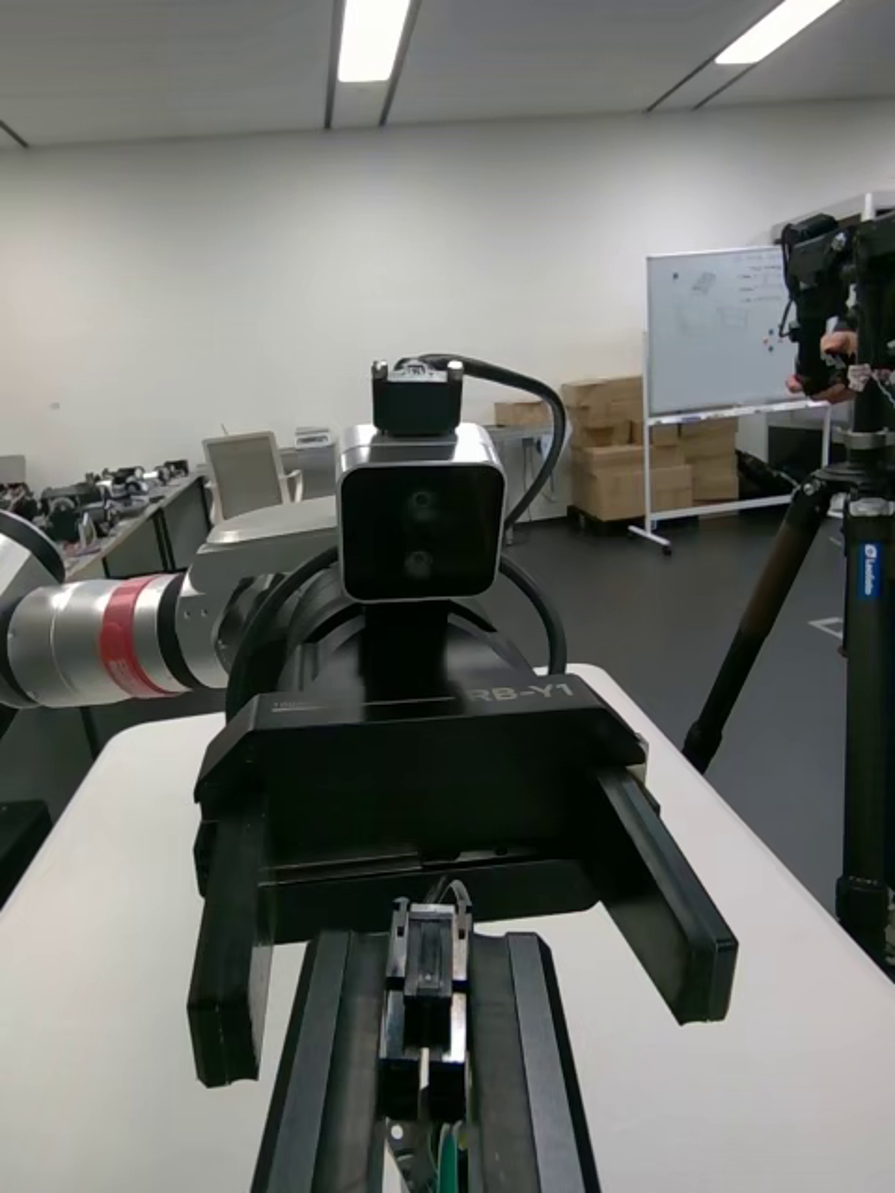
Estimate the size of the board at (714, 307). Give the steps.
Actual size ≈ 86.1 cm
Edges: (709, 251), (723, 407)
Apparent size = √((723 - 709)² + (407 - 251)²) = 157 px
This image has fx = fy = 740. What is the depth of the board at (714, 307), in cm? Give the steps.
Depth = focal length × actual size / apparent size = 740 × 86.1 / 157 = 405.8 cm
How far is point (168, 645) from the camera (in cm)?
36.6
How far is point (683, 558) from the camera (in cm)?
425.6
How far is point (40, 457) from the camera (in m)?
4.66
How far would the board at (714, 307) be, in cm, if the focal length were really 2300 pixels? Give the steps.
Depth = focal length × actual size / apparent size = 2300 × 86.1 / 157 = 1261.3 cm
